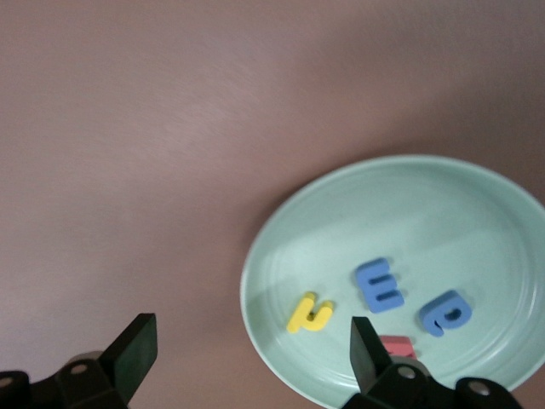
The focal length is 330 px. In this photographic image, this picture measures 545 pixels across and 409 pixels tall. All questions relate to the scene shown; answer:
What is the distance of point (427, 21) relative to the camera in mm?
176

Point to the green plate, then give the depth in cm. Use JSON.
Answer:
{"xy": [443, 192], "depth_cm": 19.9}

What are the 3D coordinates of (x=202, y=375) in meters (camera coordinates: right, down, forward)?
(-0.064, 0.147, 0.289)

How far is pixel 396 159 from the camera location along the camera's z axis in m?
0.18

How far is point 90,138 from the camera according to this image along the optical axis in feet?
0.74

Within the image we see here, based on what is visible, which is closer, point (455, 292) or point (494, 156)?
point (494, 156)

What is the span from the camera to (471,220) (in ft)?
0.67

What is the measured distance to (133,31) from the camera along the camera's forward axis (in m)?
0.20

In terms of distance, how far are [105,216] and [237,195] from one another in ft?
0.34

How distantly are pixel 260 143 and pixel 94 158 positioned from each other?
118 mm

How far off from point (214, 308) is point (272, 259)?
0.07 metres

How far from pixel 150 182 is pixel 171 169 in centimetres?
2.0

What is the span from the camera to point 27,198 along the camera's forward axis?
0.25m

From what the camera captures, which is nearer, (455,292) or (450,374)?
(455,292)

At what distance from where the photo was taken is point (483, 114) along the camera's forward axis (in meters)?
0.19

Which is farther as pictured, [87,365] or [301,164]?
[301,164]

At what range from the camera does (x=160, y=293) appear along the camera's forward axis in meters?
0.26

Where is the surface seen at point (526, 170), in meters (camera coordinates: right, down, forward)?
(0.150, -0.022, 0.195)
